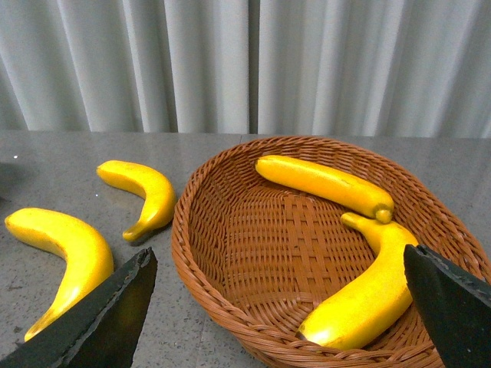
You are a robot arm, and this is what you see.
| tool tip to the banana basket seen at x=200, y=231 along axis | 16.3 cm |
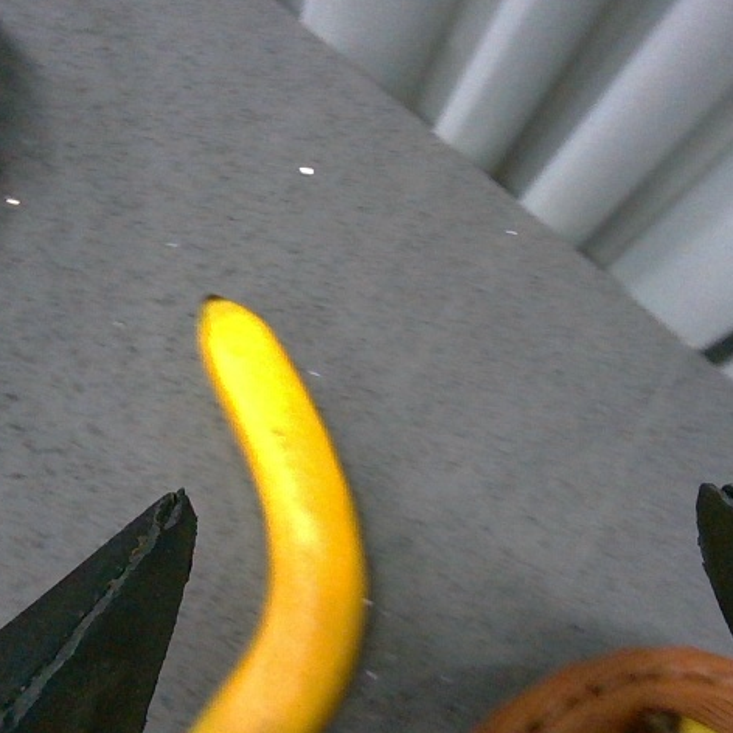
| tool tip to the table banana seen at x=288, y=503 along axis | 9.9 cm |
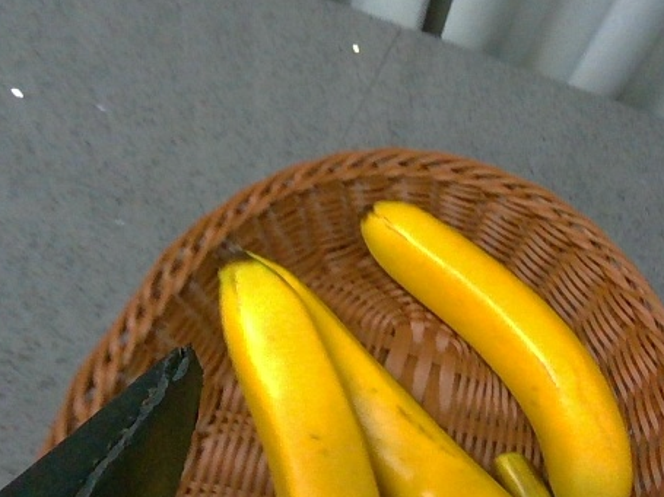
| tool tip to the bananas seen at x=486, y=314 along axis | 15.4 cm |
